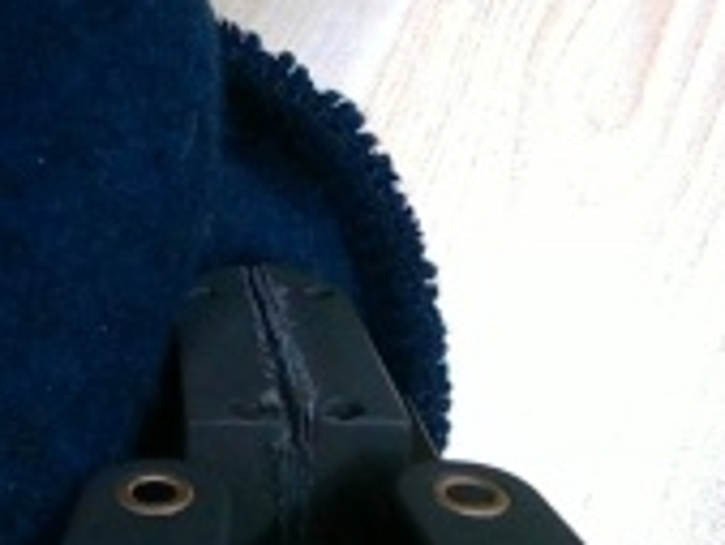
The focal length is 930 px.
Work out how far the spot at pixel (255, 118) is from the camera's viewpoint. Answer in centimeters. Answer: 11.1 centimeters.
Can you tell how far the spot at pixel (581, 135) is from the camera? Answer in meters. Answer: 0.153 meters.
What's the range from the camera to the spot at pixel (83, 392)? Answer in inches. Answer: 3.3 inches.
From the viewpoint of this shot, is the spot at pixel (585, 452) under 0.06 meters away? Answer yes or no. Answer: No.
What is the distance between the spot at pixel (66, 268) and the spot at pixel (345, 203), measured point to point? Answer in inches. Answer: 1.5 inches.
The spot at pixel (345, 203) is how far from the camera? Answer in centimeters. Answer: 10.8 centimeters.
